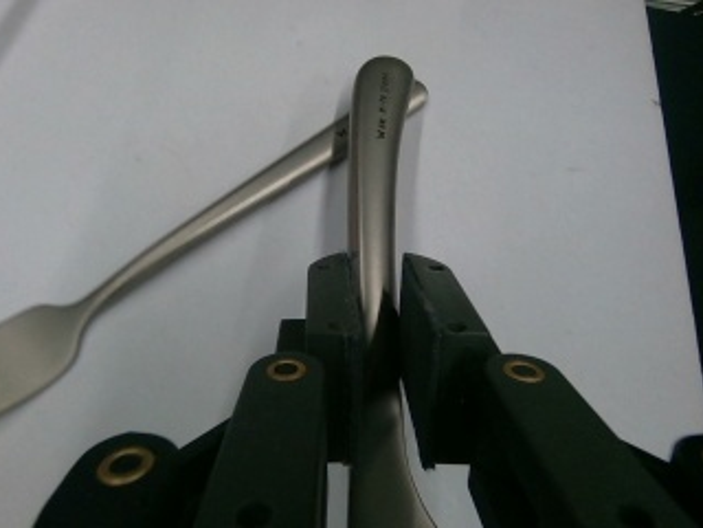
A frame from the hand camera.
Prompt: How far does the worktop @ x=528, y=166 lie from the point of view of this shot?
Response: 15.9 centimetres

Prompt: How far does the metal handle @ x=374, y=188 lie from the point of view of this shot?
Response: 11.1 centimetres

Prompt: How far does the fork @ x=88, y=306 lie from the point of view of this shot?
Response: 13.1 centimetres

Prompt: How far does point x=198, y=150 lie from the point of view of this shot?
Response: 15.6 centimetres

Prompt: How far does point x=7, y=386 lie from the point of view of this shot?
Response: 11.9 centimetres

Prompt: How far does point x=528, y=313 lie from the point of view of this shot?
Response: 13.8 centimetres

